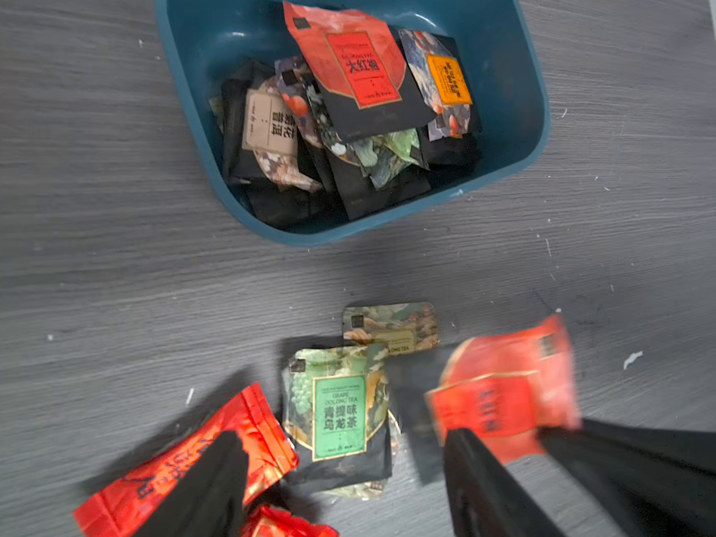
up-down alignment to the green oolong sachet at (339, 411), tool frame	down: 10 centimetres
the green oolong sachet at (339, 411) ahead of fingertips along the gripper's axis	10 centimetres
